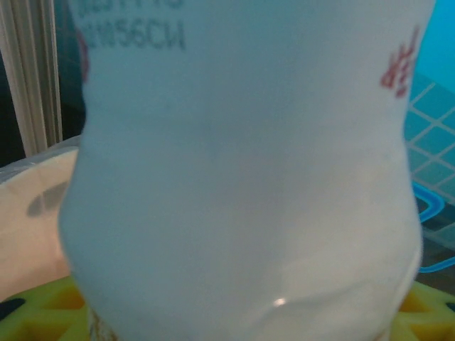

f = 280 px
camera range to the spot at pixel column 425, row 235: 16.3 in.
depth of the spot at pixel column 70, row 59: 13.2 in.
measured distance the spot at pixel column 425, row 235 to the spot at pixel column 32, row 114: 23.2 in.
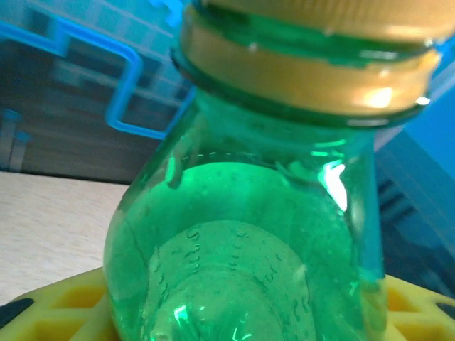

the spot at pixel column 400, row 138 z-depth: 29.3 in.
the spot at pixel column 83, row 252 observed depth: 18.2 in.
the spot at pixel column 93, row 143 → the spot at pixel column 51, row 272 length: 8.8 in.
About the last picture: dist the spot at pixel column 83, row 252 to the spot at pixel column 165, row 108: 11.2 in.
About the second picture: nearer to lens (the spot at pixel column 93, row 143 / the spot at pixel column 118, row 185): The spot at pixel column 93, row 143.
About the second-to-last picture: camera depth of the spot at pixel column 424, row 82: 10.5 in.
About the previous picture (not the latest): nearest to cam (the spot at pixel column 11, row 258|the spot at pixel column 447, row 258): The spot at pixel column 11, row 258.
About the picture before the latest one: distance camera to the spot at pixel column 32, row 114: 14.5 in.
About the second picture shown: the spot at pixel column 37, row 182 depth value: 19.5 in.
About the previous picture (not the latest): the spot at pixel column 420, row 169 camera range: 13.2 in.
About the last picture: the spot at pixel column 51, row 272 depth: 16.4 in.
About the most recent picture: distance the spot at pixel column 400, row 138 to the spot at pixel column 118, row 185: 28.7 in.
